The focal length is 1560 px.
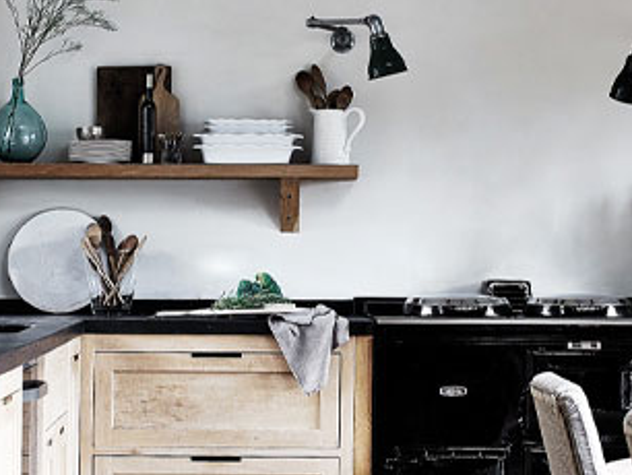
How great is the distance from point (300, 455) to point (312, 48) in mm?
1519

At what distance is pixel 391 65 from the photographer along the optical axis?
17.2 ft

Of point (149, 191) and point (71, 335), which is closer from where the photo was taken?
point (71, 335)

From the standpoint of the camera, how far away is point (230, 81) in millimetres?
5608

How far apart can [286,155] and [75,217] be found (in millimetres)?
805

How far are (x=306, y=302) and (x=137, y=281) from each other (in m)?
0.61

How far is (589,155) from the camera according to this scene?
5623 millimetres

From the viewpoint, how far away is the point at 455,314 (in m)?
5.19

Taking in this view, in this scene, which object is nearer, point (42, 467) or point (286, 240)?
point (42, 467)

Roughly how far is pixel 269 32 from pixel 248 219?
67 cm

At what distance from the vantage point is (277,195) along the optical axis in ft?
18.4

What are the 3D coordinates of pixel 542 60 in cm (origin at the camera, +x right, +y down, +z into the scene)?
(81, -63, 563)

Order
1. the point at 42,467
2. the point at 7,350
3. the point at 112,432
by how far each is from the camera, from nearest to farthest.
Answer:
the point at 7,350, the point at 42,467, the point at 112,432

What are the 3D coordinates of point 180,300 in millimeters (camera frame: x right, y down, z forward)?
(-482, 225, 5601)

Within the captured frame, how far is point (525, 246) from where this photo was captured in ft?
18.4

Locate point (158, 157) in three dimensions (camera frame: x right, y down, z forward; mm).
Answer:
(-546, -274, 5468)

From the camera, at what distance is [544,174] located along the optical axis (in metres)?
5.62

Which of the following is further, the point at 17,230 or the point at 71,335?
the point at 17,230

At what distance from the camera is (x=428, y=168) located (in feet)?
18.4

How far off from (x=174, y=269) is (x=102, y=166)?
1.66ft

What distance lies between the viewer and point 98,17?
219 inches

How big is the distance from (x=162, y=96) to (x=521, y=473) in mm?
1817

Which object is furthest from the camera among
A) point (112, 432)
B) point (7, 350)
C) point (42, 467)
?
point (112, 432)
